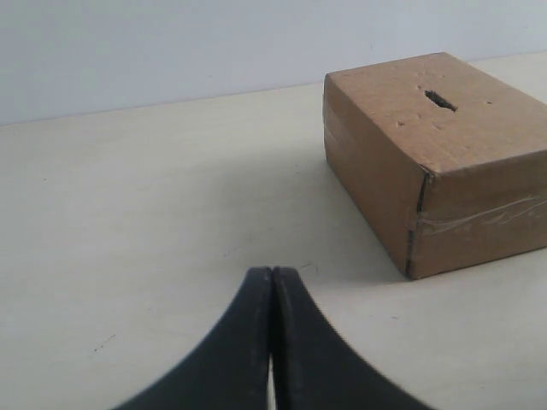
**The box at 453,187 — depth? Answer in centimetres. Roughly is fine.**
27 cm.

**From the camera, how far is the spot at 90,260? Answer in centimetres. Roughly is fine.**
39 cm.

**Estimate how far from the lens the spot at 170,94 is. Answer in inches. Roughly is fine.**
26 in.

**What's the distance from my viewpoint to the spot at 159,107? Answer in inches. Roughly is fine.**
26 in.

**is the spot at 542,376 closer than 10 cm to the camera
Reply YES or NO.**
NO.

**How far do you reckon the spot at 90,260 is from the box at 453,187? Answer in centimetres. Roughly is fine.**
31 cm.

